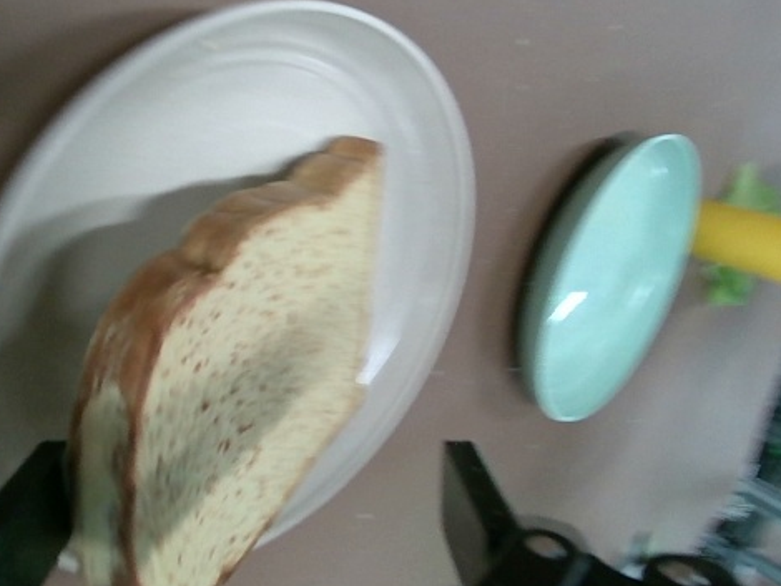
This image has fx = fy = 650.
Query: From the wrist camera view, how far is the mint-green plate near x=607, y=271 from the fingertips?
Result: Around 0.371 metres, I'd say.
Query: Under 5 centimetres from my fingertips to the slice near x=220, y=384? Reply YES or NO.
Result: YES
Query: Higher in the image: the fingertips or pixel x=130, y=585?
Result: The fingertips are higher in the image.
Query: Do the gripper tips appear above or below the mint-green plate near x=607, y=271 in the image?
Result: In the image, the gripper tips are below the mint-green plate near x=607, y=271.
